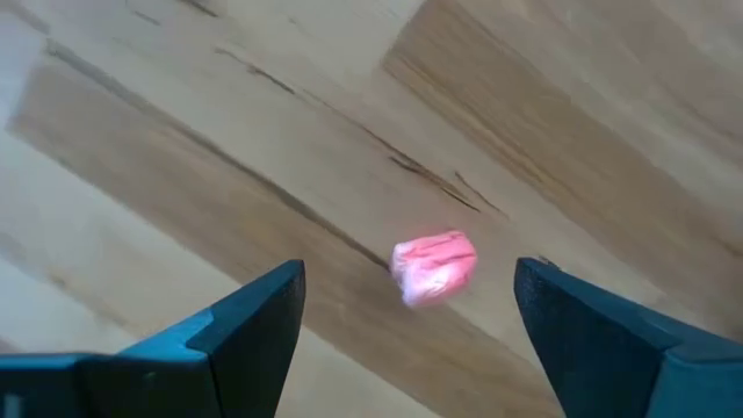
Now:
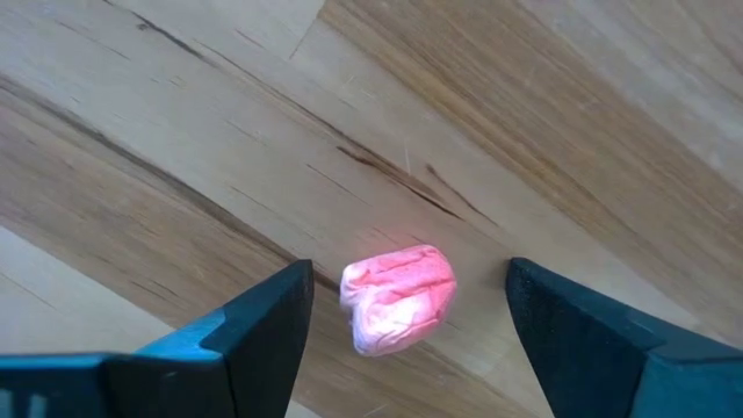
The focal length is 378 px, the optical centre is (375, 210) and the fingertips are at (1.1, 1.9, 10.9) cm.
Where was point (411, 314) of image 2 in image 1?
[447, 276]
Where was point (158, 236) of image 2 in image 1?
[249, 222]
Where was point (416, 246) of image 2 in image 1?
[448, 231]
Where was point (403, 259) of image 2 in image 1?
[439, 240]
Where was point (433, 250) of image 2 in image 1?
[460, 234]
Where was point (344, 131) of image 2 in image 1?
[394, 146]
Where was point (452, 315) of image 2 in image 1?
[474, 280]
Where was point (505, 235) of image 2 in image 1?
[514, 224]
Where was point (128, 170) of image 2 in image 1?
[231, 173]
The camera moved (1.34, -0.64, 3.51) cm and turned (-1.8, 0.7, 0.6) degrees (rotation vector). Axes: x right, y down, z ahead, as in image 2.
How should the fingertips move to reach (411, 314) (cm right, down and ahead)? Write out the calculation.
Match in image 1: (447, 276)
Lens distortion: small
With the camera's turn undone = (447, 276) rotated by (1.8, -0.7, -0.6) degrees = (443, 263)
Shift in y = 263 - 314 = -51 px
Pixels from centre = 263 - 210 = 53 px
Depth = (focal length · move down - pixels from centre · move ahead) / shift = (378 · (-0.64) - 53 · 3.51) / (-51) = (-241.92 - 186.03) / (-51) = -427.95 / (-51) = 8.4 cm
Right of the camera = (x - centre x) · depth / focal length = (411 - 375) · 8.4 / 378 = 0.8 cm
Down from the camera = (y - centre y) · depth / focal length = (314 - 210) · 8.4 / 378 = 2.3 cm
Offset = (right, down, depth) - fingertips = (0.8, 2.3, 8.4) - (1.1, 1.9, 10.9) = (-0.3, 0.4, -2.5) cm
Would the fingertips close on that exact spot? maybe
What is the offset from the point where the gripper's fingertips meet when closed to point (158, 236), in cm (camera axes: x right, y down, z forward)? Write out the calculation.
Match in image 1: (249, 222)
Lens distortion: small
With the camera's turn undone = (249, 222) rotated by (1.8, -0.7, -0.6) degrees = (244, 211)
Shift in x = 244 - 158 = 86 px
Pixels from centre = 244 - 375 = -131 px
Depth = (focal length · move right - pixels from centre · move ahead) / shift = (378 · 1.34 - (-131) · 3.51) / 86 = (506.52 - (-459.81)) / 86 = 966.33 / 86 = 11.2 cm
Right of the camera = (x - centre x) · depth / focal length = (158 - 375) · 11.2 / 378 = -6.4 cm
Down from the camera = (y - centre y) · depth / focal length = (236 - 210) · 11.2 / 378 = 0.8 cm
Offset = (right, down, depth) - fingertips = (-6.4, 0.8, 11.2) - (1.1, 1.9, 10.9) = (-7.5, -1.1, 0.3) cm
Would the fingertips close on that exact spot? no
